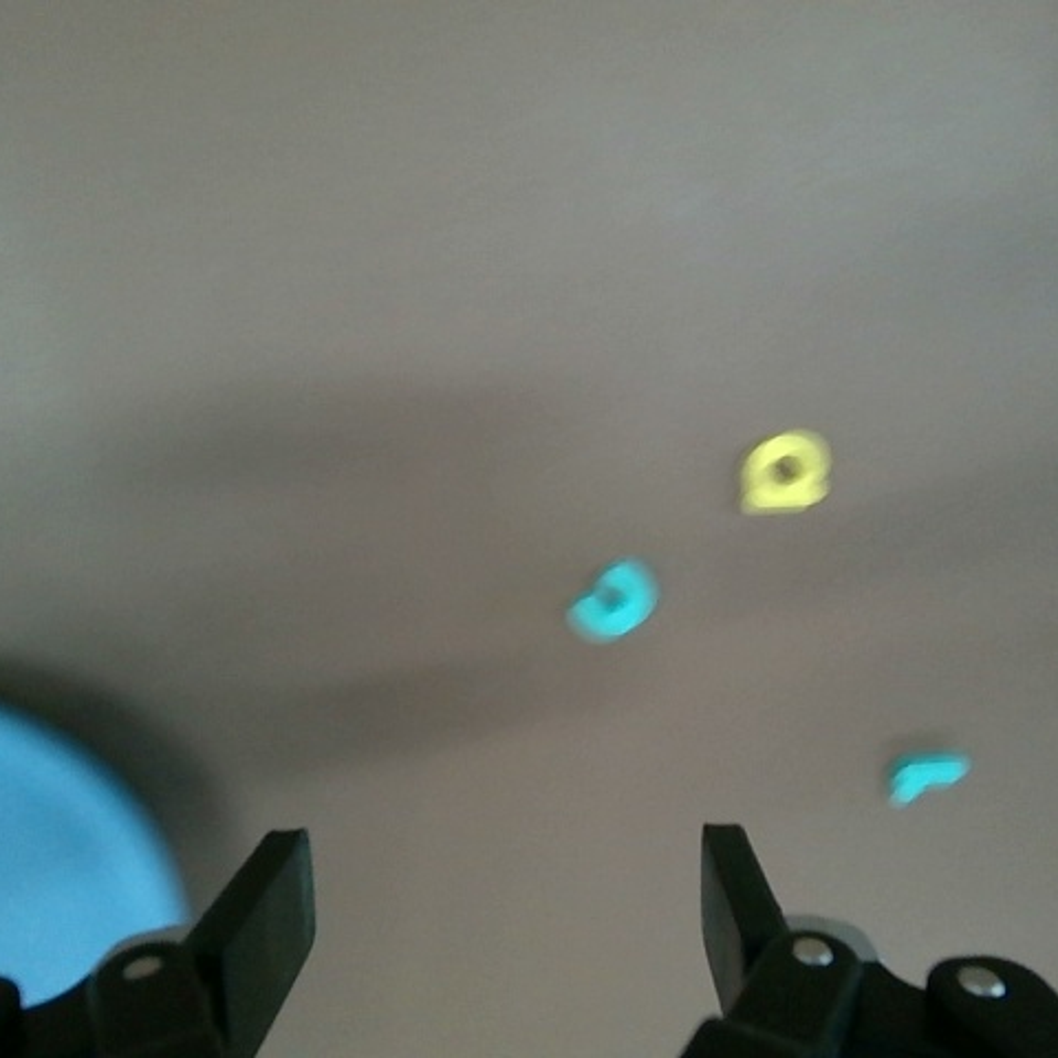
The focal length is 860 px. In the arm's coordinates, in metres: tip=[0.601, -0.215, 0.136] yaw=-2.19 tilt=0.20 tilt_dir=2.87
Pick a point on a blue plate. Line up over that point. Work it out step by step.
Blue plate: pixel (5, 858)
Going straight down, the gripper lands at: (503, 604)
Error right in the picture ≈ -0.186 m
Error up in the picture ≈ -0.090 m
Picture right, in the arm's axes = (cos(yaw), sin(yaw)) = (cos(-2.19), sin(-2.19)) = (-0.580, -0.814)
Picture up, in the arm's axes = (-sin(yaw), cos(yaw)) = (0.814, -0.580)
Move = error right * picture right + error up * picture up = -0.186 * (-0.580, -0.814) + (-0.090) * (0.814, -0.580) = (0.035, 0.204) m
Goal = tip + move = (0.601, -0.215) + (0.035, 0.204) = (0.636, -0.011) m
Distance to move = sqrt(0.035^2 + 0.204^2) = 0.207 m
Lined up before the move (within 0.02 m)? 0.207 >= 0.02, so no
